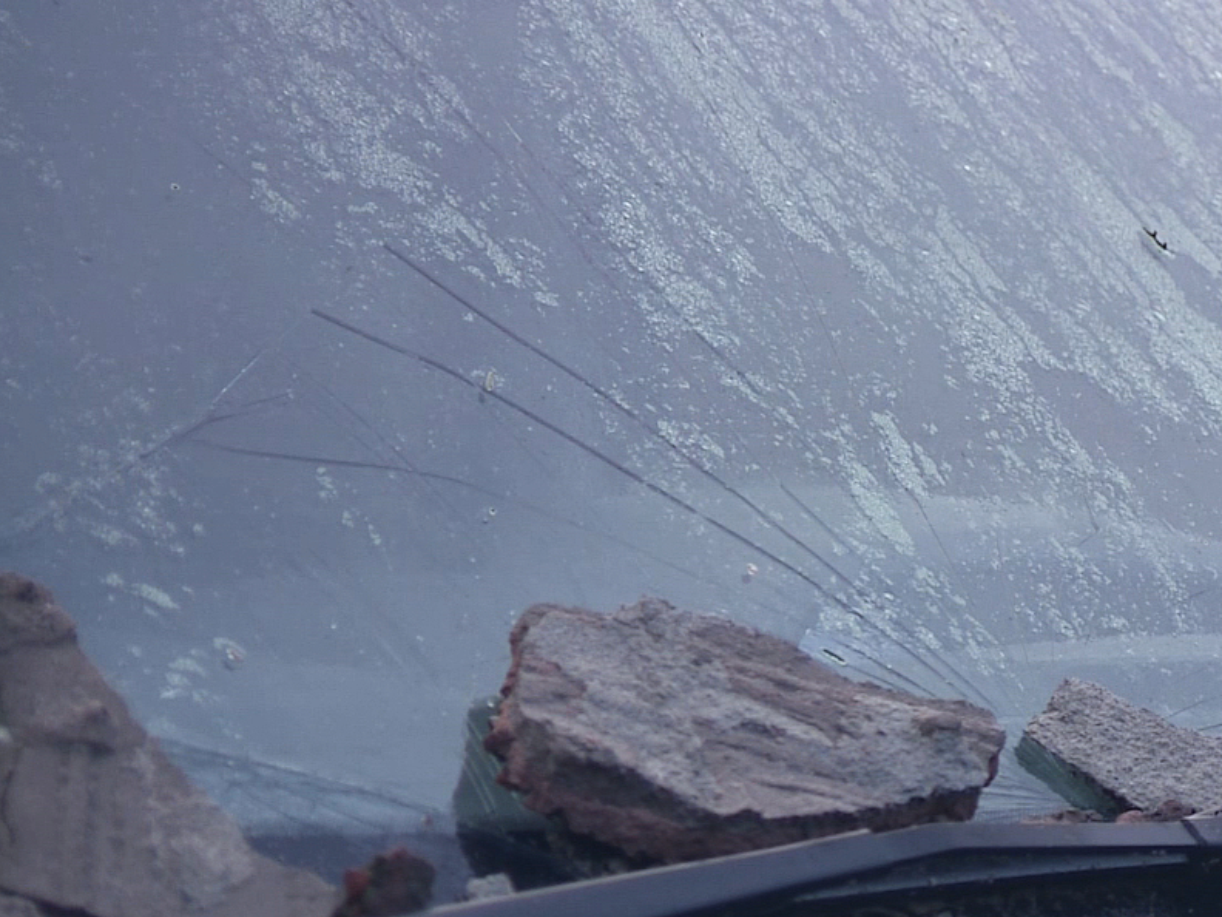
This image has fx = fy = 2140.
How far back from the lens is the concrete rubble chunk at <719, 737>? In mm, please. 736
